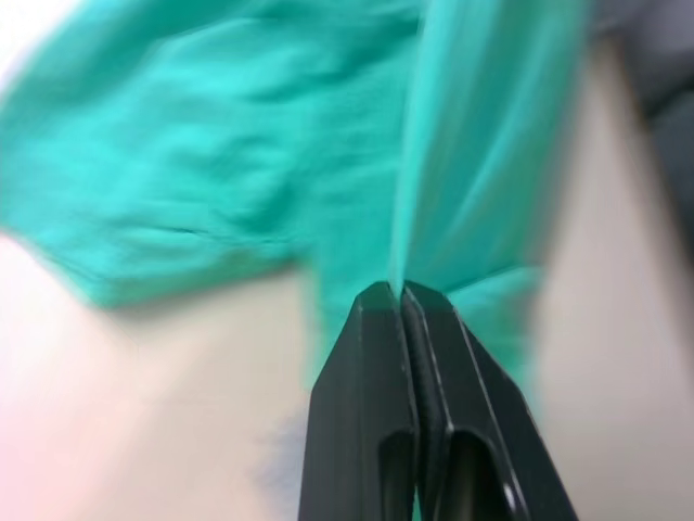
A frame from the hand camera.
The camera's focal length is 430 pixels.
Find the depth of the point at (x=457, y=460). Answer in inches.
around 2.3in
Find the depth of the point at (x=438, y=315). Answer in inches.
around 2.9in
Find the depth of the point at (x=364, y=292). Answer in inches.
around 3.2in
Find the depth of the point at (x=381, y=353). Answer in inches.
around 2.6in
